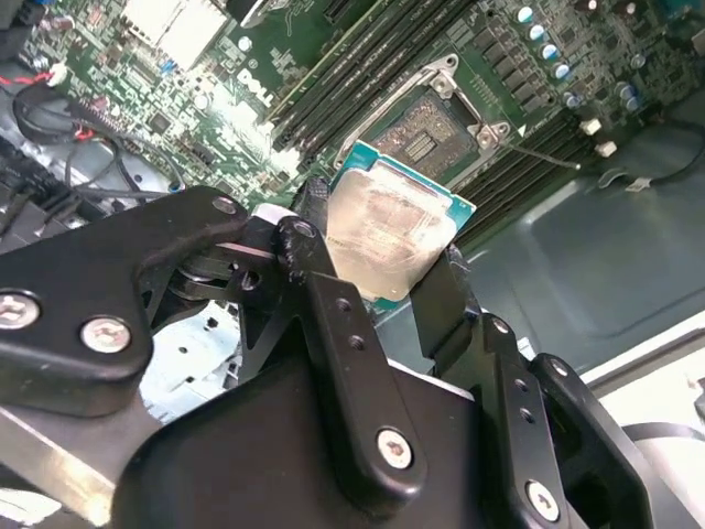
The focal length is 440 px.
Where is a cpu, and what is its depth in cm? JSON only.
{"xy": [391, 238], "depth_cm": 14.4}
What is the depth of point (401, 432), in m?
0.065
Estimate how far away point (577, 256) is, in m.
0.261
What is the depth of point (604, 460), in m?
0.091
